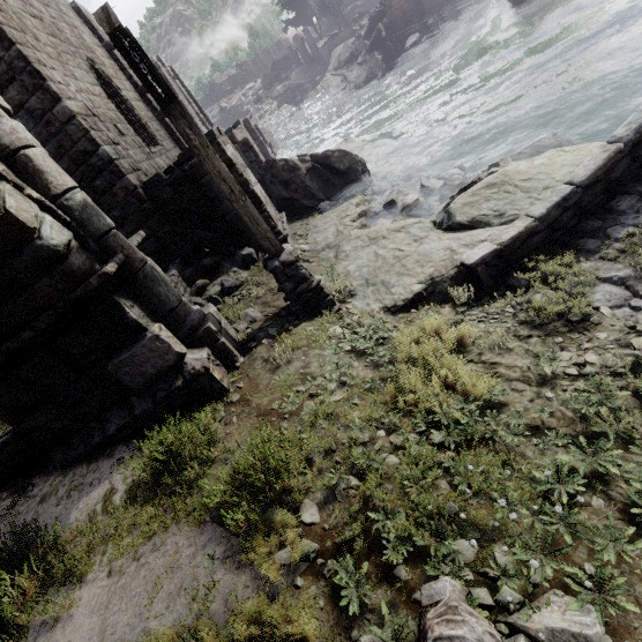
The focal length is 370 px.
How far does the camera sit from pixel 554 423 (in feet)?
12.2

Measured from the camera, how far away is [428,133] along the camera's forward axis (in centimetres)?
1614

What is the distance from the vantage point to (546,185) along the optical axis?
23.9ft

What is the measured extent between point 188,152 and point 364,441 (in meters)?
8.06

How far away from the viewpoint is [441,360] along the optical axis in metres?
4.88

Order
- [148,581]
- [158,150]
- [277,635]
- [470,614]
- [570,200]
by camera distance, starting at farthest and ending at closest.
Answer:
[158,150] → [570,200] → [148,581] → [277,635] → [470,614]

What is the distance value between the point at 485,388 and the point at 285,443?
2.29 m

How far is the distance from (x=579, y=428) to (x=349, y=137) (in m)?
18.6

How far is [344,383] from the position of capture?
4950 mm

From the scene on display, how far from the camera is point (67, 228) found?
4.60 meters

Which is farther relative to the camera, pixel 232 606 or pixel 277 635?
pixel 232 606

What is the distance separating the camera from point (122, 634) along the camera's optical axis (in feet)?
10.2

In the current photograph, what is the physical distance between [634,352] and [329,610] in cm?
405

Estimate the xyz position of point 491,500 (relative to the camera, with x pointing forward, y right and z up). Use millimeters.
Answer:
(3153, 1429, -1517)

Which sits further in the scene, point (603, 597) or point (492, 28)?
point (492, 28)

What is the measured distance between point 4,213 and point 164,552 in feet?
12.7

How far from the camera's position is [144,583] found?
11.3 ft

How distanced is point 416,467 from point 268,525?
5.06ft

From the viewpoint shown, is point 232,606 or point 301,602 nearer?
point 301,602

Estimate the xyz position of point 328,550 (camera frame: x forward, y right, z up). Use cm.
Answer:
(326, 6, -205)

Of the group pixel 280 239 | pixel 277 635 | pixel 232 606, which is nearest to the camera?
pixel 277 635

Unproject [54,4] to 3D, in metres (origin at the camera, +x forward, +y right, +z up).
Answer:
(12.13, -8.87, 10.53)

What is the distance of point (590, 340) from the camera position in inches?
178
